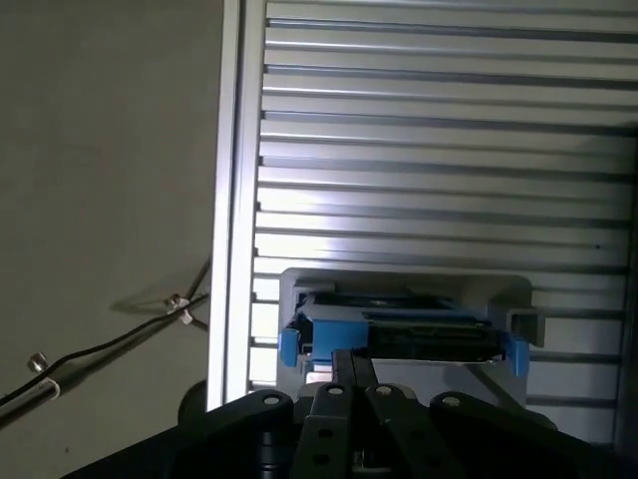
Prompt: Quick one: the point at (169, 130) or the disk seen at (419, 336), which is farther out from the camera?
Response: The point at (169, 130).

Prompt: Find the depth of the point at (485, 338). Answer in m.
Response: 0.193 m.

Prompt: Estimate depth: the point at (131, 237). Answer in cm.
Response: 115.4 cm.

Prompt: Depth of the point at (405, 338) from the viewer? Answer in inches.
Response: 7.5 in.

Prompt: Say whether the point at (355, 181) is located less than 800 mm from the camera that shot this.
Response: Yes.

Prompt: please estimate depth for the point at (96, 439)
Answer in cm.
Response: 116.6 cm.

